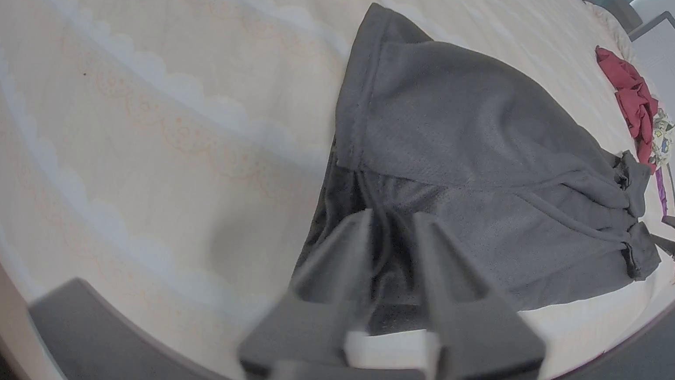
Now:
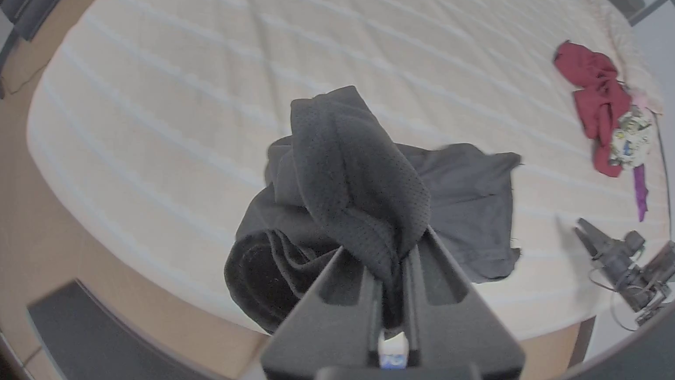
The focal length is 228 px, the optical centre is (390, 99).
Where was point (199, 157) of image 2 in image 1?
[239, 141]
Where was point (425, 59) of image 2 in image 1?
[527, 34]
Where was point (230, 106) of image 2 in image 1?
[311, 41]
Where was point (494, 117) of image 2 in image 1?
[585, 106]
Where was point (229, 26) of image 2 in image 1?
out of view
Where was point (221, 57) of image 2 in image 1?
out of view
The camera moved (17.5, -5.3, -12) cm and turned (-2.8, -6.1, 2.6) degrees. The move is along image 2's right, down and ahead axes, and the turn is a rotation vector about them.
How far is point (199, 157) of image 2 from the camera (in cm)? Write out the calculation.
Same point in image 1: (239, 141)
Lens distortion: too large to triangulate
Estimated depth ≈ 22.7 cm
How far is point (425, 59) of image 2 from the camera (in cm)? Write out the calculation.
Same point in image 1: (527, 34)
Lens distortion: too large to triangulate
Estimated depth ≈ 40.1 cm
